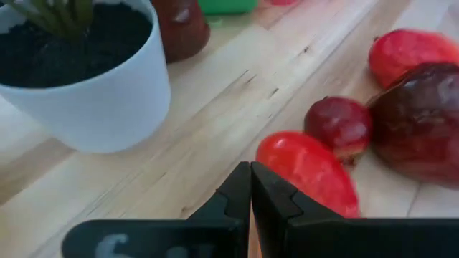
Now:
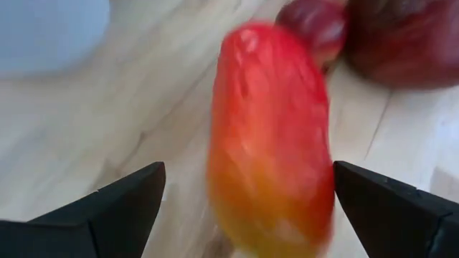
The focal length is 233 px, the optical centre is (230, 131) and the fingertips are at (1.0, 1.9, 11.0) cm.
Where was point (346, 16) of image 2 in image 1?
[369, 116]
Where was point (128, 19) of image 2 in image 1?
[181, 103]
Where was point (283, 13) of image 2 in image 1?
[309, 120]
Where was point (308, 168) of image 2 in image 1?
out of view
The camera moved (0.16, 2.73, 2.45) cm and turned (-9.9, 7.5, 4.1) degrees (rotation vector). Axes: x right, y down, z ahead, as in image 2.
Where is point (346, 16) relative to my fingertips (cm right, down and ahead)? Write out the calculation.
Match in image 1: (369, 116)
Lens distortion: small
Corrected for the turn = (369, 116) rotated by (9.9, -7.5, -4.1) degrees = (331, 68)
Disparity in y = 68 - 16 = 52 px
Pixels from centre = 68 - 131 = -63 px
Depth = (focal length × move down - pixels from centre × move ahead) / disparity = (233 × 2.73 - (-63) × 2.45) / 52 = (636.09 - (-154.35)) / 52 = 790.44 / 52 = 15.2 cm
Right of the camera ≈ 7.7 cm
Down from the camera ≈ -7.6 cm
Offset = (right, down, depth) - fingertips = (7.7, -7.6, 15.2) - (1.0, 1.9, 11.0) = (6.7, -9.5, 4.2) cm
Between the fingers? no
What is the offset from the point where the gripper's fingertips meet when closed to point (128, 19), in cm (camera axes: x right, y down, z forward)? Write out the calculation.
Match in image 1: (181, 103)
Lens distortion: small
Corrected for the turn = (181, 103) rotated by (9.9, -7.5, -4.1) degrees = (142, 64)
Disparity in y = 64 - 19 = 45 px
Pixels from centre = 64 - 131 = -67 px
Depth = (focal length × move down - pixels from centre × move ahead) / disparity = (233 × 2.73 - (-67) × 2.45) / 45 = (636.09 - (-164.15)) / 45 = 800.24 / 45 = 17.8 cm
Right of the camera = (x - centre x) × depth / focal length = (128 - 230) × 17.8 / 233 = -7.8 cm
Down from the camera = (y - centre y) × depth / focal length = (19 - 131) × 17.8 / 233 = -8.6 cm
Offset = (right, down, depth) - fingertips = (-7.8, -8.6, 17.8) - (1.0, 1.9, 11.0) = (-8.8, -10.5, 6.8) cm
Between the fingers? no
